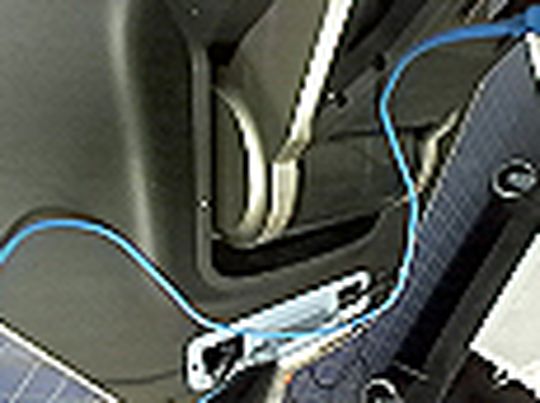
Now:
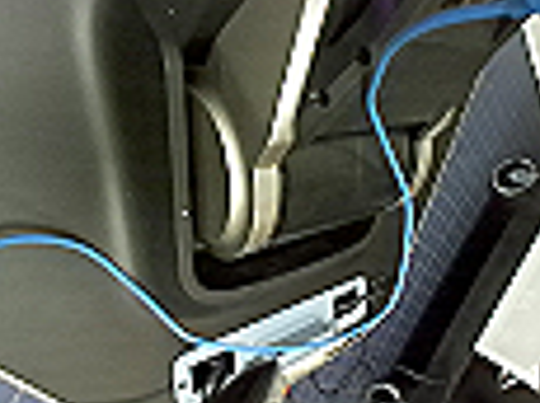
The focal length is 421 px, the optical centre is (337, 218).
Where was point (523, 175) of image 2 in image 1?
[522, 179]
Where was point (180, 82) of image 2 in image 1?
[206, 82]
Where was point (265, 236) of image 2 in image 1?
[279, 227]
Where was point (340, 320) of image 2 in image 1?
[344, 311]
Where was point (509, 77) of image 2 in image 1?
[510, 81]
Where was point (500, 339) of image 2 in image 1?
[495, 339]
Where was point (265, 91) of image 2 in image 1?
[285, 93]
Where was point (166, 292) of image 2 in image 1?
[185, 278]
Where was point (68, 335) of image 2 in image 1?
[93, 315]
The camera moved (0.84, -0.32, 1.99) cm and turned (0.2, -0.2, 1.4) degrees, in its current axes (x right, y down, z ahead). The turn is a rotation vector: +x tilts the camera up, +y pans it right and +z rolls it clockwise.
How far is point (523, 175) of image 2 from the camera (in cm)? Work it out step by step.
Same point in image 1: (522, 179)
Lens distortion: small
Corrected for the turn = (522, 179) rotated by (-0.2, 0.2, -1.4) degrees = (523, 176)
Parallax in y = 176 − 175 = 1 px, too small to triangulate
Depth by eye ≈ 137.9 cm
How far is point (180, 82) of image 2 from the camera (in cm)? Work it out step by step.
Same point in image 1: (206, 82)
Lens distortion: small
Corrected for the turn = (206, 82) rotated by (-0.2, 0.2, -1.4) degrees = (204, 87)
Parallax in x = 204 − 180 = 24 px
Pixels from centre = 204 − 337 = -133 px
Depth = (focal length × move right − pixels from centre × move ahead) / parallax = (421 × 0.84 − (-133) × 1.99) / 24 = (353.64 − (-264.67)) / 24 = 618.31 / 24 = 25.8 cm
